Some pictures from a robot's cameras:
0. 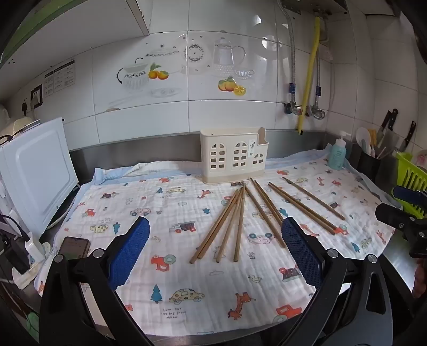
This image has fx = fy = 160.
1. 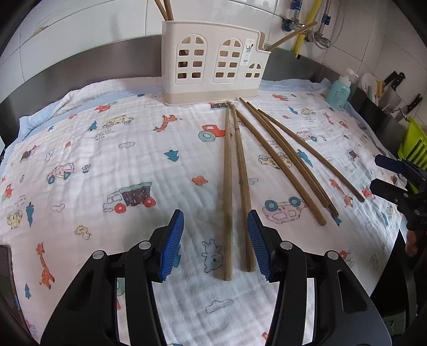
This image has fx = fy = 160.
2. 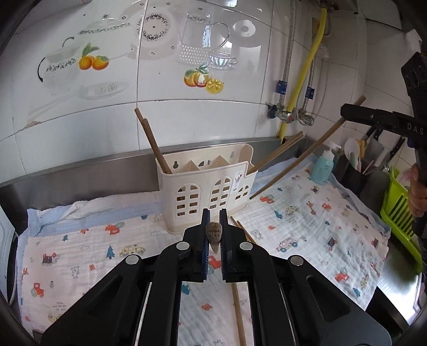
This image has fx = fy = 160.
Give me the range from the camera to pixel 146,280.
0.060 metres

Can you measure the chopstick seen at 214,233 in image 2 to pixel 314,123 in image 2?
0.695 metres

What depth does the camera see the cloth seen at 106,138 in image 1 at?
0.182 metres

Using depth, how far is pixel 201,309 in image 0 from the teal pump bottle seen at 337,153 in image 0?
0.665 metres

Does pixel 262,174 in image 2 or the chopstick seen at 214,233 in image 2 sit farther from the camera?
pixel 262,174 in image 2

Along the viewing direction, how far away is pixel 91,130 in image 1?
0.188 metres

